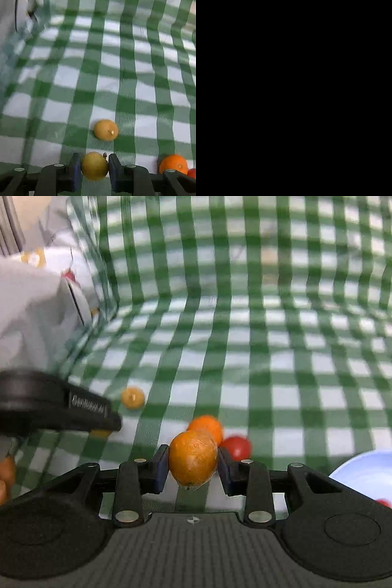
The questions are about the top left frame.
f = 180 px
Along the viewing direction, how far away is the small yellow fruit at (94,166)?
about 13.3 centimetres

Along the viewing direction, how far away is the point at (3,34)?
about 24.8 centimetres

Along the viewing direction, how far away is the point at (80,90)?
about 24.9 centimetres

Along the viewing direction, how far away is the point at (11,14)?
about 26.0 centimetres

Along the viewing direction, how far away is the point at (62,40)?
about 31.6 centimetres

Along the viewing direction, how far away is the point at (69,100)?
about 23.7 centimetres

